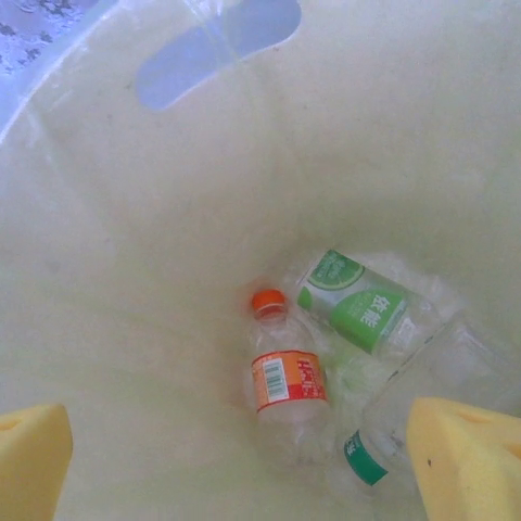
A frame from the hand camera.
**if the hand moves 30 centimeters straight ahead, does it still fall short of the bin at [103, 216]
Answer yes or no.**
no

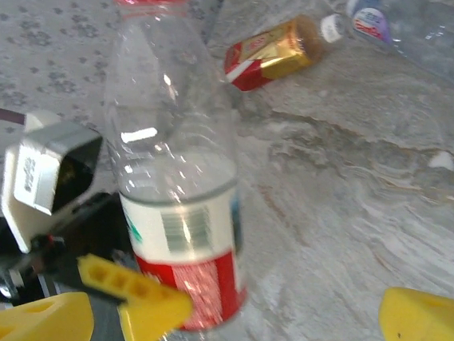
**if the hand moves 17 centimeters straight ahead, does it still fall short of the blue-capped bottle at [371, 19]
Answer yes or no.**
yes

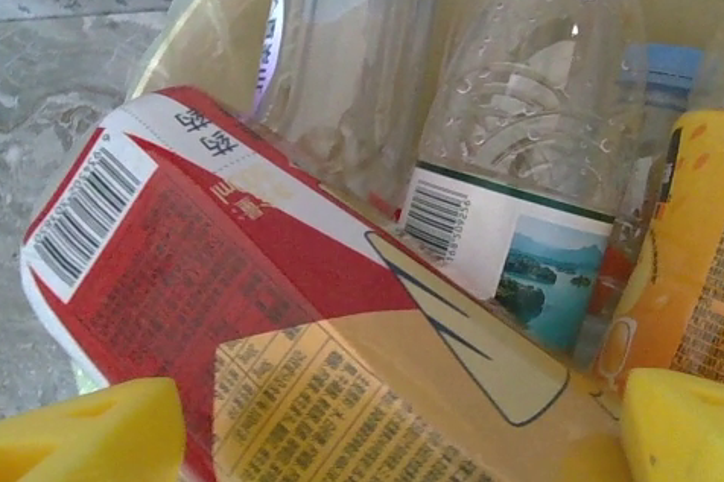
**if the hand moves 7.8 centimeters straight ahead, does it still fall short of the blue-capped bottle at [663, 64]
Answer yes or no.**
yes

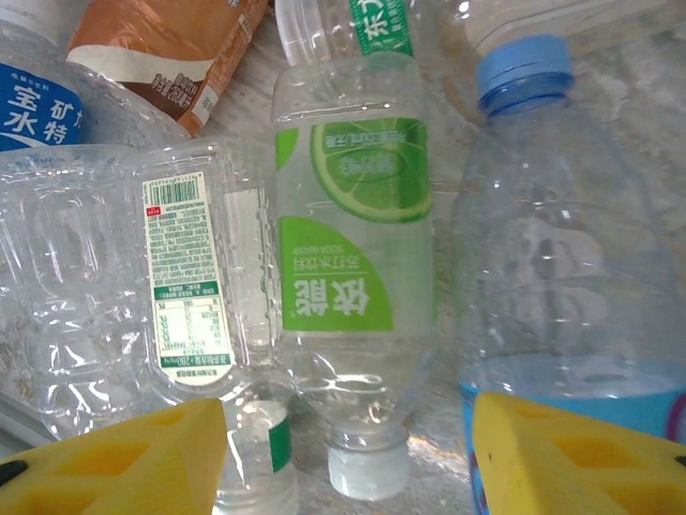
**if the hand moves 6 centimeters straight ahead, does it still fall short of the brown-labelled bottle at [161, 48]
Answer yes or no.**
yes

